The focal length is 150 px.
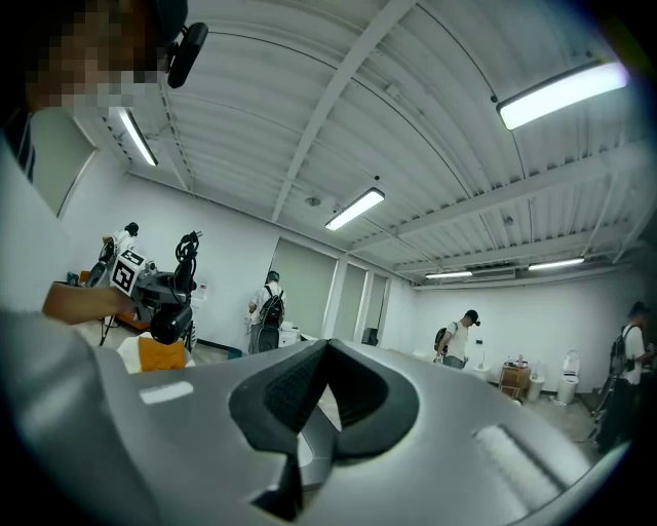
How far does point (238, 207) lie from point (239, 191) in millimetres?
363

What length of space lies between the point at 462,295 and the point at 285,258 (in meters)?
5.055

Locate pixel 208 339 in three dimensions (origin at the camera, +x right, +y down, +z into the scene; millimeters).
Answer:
(-2316, 1493, 2466)

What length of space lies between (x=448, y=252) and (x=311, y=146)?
11.043ft

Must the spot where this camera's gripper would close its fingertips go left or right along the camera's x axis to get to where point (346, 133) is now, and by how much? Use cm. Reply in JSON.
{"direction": "right", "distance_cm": 20.3}

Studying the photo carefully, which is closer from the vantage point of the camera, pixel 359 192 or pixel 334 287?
pixel 359 192

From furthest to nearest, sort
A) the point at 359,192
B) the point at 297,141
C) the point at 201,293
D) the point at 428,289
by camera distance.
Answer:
the point at 428,289
the point at 201,293
the point at 359,192
the point at 297,141

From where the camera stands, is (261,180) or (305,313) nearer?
(261,180)

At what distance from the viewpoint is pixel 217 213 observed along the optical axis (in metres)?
2.830

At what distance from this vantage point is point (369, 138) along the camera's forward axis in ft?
4.048

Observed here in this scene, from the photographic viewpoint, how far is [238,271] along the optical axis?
9.645 feet

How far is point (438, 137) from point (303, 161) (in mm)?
1489

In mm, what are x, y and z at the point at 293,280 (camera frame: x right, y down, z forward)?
(-757, 389, 3499)

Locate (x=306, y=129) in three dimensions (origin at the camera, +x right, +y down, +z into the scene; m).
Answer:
(-0.172, -1.168, 1.102)

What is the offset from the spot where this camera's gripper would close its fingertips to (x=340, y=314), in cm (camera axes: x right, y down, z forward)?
(37.4, 127.1, 381.6)

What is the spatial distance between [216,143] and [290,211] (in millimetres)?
1714

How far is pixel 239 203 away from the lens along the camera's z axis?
110.44 inches

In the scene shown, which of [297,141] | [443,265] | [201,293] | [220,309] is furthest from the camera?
[443,265]

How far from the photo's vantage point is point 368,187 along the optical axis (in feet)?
6.203

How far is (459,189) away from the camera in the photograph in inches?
56.14

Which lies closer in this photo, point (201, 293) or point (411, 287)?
point (201, 293)

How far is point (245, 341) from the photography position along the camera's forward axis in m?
2.760

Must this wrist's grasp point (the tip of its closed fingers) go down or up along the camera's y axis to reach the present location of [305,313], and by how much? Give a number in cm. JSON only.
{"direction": "down", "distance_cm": 111.8}

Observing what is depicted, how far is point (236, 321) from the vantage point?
278.0 cm

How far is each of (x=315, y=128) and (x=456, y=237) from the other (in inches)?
112.66

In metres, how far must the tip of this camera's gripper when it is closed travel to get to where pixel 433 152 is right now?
1.875

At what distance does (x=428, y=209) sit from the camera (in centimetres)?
193.5
